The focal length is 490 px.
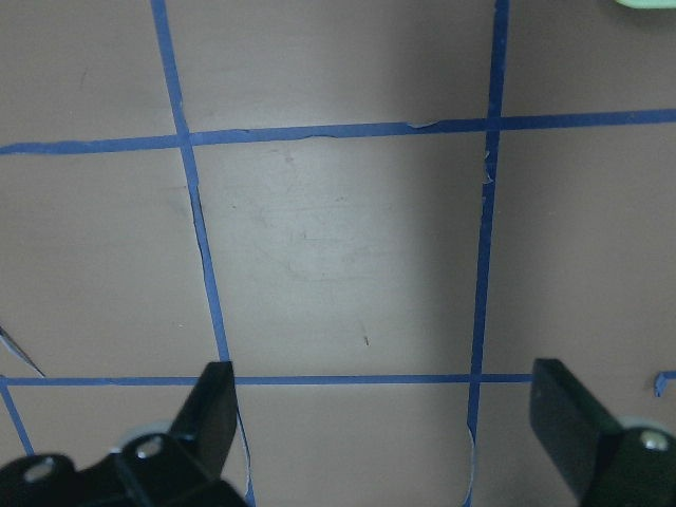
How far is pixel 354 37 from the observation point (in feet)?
1.160

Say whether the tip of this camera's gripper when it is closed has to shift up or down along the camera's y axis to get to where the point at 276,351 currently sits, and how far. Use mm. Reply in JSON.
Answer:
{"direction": "down", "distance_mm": 56}

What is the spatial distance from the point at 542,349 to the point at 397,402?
0.146 m

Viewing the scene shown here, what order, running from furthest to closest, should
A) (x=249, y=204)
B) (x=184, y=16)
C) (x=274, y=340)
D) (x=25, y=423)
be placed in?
(x=25, y=423) > (x=274, y=340) > (x=249, y=204) > (x=184, y=16)

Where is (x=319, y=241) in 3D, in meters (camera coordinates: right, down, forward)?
(-0.023, -0.009, 0.419)

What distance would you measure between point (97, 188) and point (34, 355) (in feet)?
0.659

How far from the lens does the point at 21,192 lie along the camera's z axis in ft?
1.365

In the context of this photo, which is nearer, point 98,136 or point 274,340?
point 98,136

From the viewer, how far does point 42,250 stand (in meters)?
0.438

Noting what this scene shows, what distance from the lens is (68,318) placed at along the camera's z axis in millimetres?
466

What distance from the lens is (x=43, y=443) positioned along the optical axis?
53.7 cm

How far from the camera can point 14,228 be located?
43.1 centimetres

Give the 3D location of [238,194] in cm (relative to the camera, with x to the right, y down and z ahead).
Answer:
(-8.9, -4.7, 40.7)

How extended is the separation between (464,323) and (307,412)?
18.2 centimetres

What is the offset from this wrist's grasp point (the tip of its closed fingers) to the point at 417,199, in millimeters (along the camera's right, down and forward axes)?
(46, -81, 241)

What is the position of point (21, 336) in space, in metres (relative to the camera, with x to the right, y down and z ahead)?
(-0.316, 0.082, 0.478)

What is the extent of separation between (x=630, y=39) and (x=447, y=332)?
10.56 inches

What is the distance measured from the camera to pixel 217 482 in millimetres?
81

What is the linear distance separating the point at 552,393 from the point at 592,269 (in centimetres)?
32.9

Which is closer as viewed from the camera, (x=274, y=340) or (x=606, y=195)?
(x=606, y=195)

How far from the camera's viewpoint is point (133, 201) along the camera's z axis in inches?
16.30

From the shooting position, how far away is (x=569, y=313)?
0.437 m

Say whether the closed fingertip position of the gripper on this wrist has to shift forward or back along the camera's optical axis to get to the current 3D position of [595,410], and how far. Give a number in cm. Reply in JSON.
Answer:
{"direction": "back", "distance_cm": 4.7}

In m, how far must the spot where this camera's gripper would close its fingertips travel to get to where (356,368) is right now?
0.321

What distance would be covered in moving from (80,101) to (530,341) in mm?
429

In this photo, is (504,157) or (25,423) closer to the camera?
(504,157)

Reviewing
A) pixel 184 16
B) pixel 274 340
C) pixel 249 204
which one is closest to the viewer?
pixel 184 16
